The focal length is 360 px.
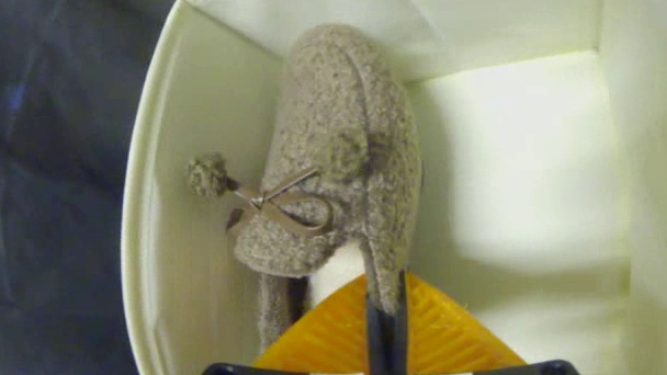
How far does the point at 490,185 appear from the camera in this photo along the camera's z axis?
0.671ft

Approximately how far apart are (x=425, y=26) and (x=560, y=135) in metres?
0.108

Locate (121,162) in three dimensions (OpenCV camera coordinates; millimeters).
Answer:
(-365, -33, 540)

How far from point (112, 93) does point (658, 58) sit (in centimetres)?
65.6

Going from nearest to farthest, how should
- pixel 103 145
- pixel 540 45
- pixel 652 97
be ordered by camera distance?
pixel 652 97, pixel 540 45, pixel 103 145

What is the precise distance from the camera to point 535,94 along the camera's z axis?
185 mm

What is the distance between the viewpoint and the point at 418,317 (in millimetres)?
109

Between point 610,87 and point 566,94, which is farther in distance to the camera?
point 566,94

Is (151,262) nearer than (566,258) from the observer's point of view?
Yes

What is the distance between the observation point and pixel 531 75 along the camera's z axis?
18.4 centimetres

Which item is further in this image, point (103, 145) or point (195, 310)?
point (103, 145)

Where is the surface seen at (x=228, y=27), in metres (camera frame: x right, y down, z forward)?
(-0.058, -0.092, 0.165)

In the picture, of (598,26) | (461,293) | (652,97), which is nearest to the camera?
(652,97)

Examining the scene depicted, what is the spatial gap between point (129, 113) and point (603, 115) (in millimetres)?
632

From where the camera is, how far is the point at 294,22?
16.1 centimetres

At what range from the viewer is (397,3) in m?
0.142

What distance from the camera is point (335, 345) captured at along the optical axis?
9.7 centimetres

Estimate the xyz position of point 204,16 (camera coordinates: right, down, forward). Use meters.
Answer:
(-0.068, -0.093, 0.153)

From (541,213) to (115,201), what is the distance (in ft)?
2.004

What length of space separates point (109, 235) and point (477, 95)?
610 mm

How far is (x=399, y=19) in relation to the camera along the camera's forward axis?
15.5 centimetres

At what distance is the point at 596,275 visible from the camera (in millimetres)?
161

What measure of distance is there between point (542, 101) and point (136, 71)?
0.598 meters
